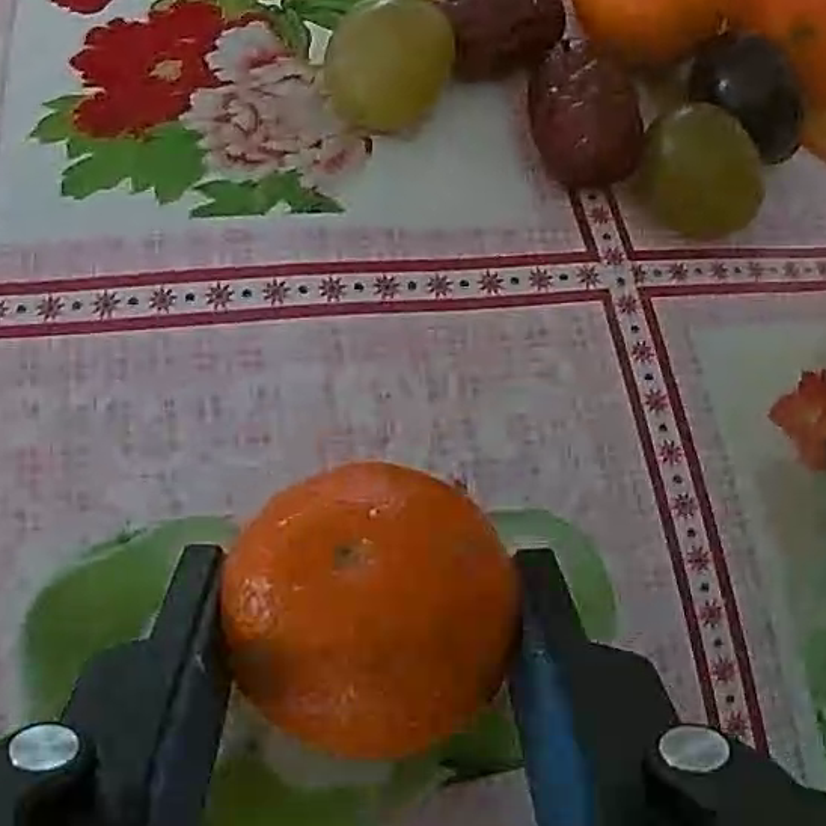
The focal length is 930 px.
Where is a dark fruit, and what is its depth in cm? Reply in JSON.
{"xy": [736, 71], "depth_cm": 16.7}
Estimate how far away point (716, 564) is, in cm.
14.2
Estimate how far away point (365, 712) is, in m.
0.098
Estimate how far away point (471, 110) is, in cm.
17.8
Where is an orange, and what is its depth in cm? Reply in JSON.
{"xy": [367, 588], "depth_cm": 9.8}
